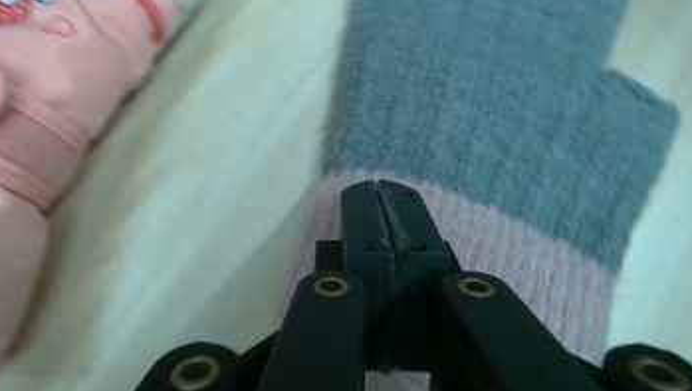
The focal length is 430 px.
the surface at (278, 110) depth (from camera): 5 inches.
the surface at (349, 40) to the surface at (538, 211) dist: 3 inches.
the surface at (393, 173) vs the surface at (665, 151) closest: The surface at (393, 173).
